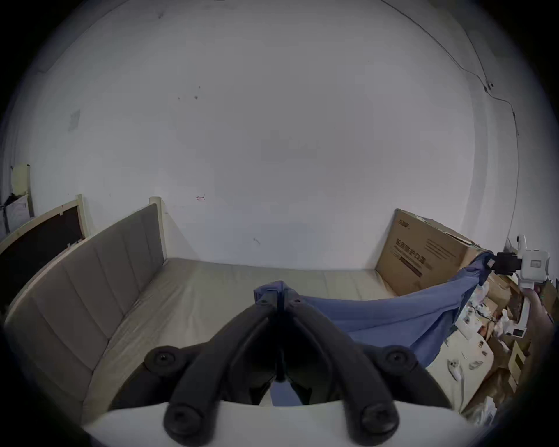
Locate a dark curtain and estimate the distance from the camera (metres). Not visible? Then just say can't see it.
can't see it
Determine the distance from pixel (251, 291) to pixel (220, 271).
0.235 m.
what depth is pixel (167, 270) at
0.783 m.
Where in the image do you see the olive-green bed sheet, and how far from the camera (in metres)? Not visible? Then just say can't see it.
(211, 289), 0.727 m
